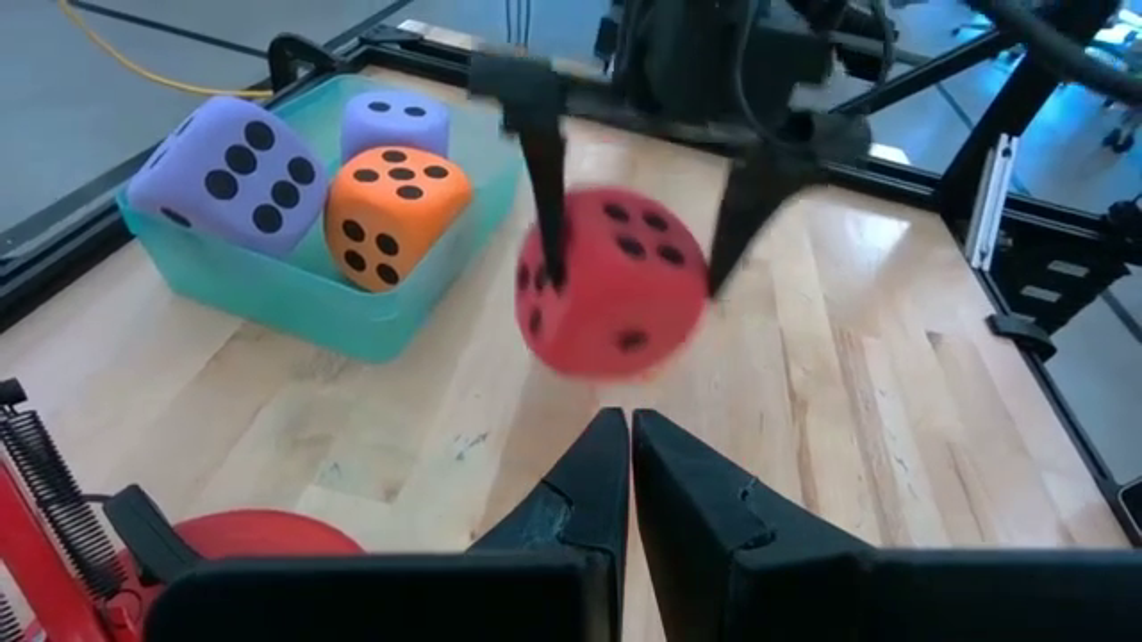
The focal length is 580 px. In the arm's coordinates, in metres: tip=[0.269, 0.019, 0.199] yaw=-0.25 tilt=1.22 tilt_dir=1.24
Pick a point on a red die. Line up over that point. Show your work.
Red die: pixel (604, 327)
Where the gripper would land: below the image
Error right in the image ≈ 0.022 m
Error up in the image ≈ 0.141 m
Image right, in the arm's axes = (cos(yaw), sin(yaw)) = (cos(-0.25), sin(-0.25)) = (0.969, -0.247)
Image up, in the arm's axes = (-sin(yaw), cos(yaw)) = (0.247, 0.969)
Move = error right × image right + error up × image up = 0.022 × (0.969, -0.247) + 0.141 × (0.247, 0.969) = (0.056, 0.131) m
Target = tip + move = (0.269, 0.019) + (0.056, 0.131) = (0.325, 0.150) m
Length of the move = √(0.056² + 0.131²) = 0.142 m
Lined up before the move (within 0.02 m)? 0.142 ≥ 0.02, so no
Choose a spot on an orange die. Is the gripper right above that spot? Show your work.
Orange die: pixel (398, 189)
Where the gripper would land: below the image
Error right in the image ≈ -0.104 m
Error up in the image ≈ 0.265 m
Image right, in the arm's axes = (cos(yaw), sin(yaw)) = (cos(-0.25), sin(-0.25)) = (0.969, -0.247)
Image up, in the arm's axes = (-sin(yaw), cos(yaw)) = (0.247, 0.969)
Move = error right × image right + error up × image up = -0.104 × (0.969, -0.247) + 0.265 × (0.247, 0.969) = (-0.035, 0.282) m
Target = tip + move = (0.269, 0.019) + (-0.035, 0.282) = (0.234, 0.301) m
Length of the move = √((-0.035)² + 0.282²) = 0.284 m
Lined up (within 0.02 m)? 0.284 ≥ 0.02, so no
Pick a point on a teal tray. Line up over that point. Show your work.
Teal tray: pixel (288, 293)
Where the gripper would land: below the image
Error right in the image ≈ -0.153 m
Error up in the image ≈ 0.199 m
Image right, in the arm's axes = (cos(yaw), sin(yaw)) = (cos(-0.25), sin(-0.25)) = (0.969, -0.247)
Image up, in the arm's axes = (-sin(yaw), cos(yaw)) = (0.247, 0.969)
Move = error right × image right + error up × image up = -0.153 × (0.969, -0.247) + 0.199 × (0.247, 0.969) = (-0.099, 0.231) m
Target = tip + move = (0.269, 0.019) + (-0.099, 0.231) = (0.170, 0.250) m
Length of the move = √((-0.099)² + 0.231²) = 0.251 m
Lined up before the move (within 0.02 m)? 0.251 ≥ 0.02, so no
